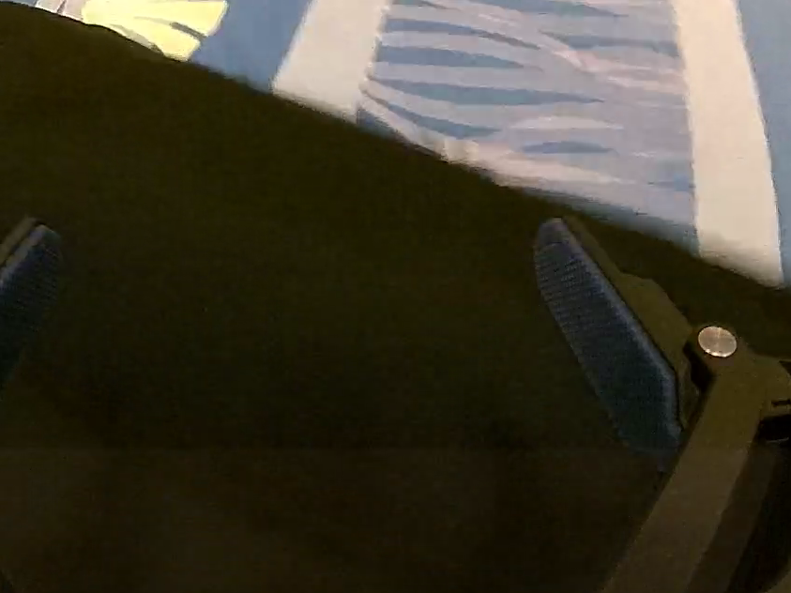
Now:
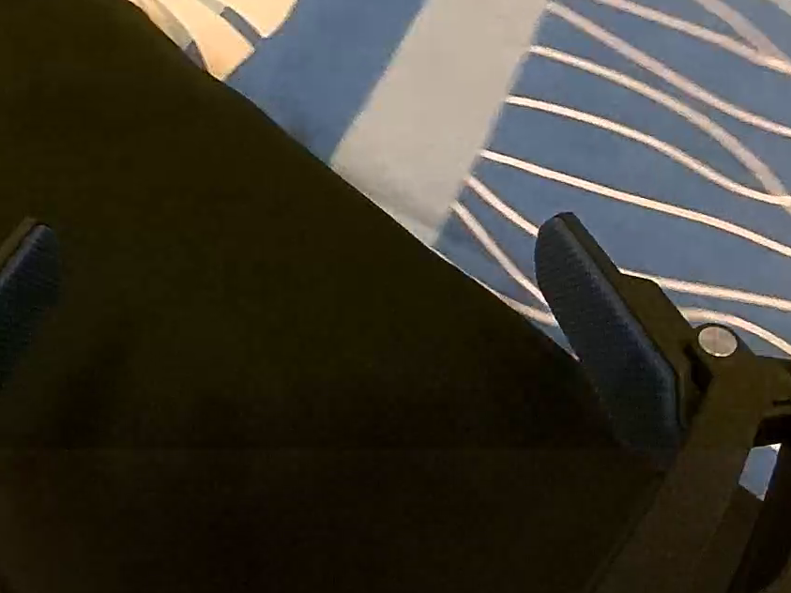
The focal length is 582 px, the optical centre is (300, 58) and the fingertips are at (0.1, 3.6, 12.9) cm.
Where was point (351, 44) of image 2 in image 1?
[267, 29]
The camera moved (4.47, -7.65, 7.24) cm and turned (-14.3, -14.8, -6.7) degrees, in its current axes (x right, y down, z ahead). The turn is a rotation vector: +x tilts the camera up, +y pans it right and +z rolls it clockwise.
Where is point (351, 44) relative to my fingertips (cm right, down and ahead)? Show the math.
Same point in image 1: (267, 29)
Lens distortion: small
Corrected for the turn = (267, 29) rotated by (14.3, 14.8, 6.7) degrees = (434, -119)
Disparity in y = -119 − 44 = -163 px
Pixels from centre = -119 − 58 = -177 px
Depth = (focal length × move down − pixels from centre × move ahead) ÷ disparity = (582 × (-7.65) − (-177) × 7.24) ÷ (-163) = (-4452.3 − (-1281.48)) ÷ (-163) = -3170.82 ÷ (-163) = 19.5 cm
Right of the camera = (x − centre x) × depth ÷ focal length = (351 − 300) × 19.5 ÷ 582 = 1.7 cm
Down from the camera = (y − centre y) × depth ÷ focal length = (44 − 58) × 19.5 ÷ 582 = -0.5 cm
Offset = (right, down, depth) − fingertips = (1.7, -0.5, 19.5) − (0.1, 3.6, 12.9) = (1.6, -4.1, 6.6) cm
Between the fingers? no
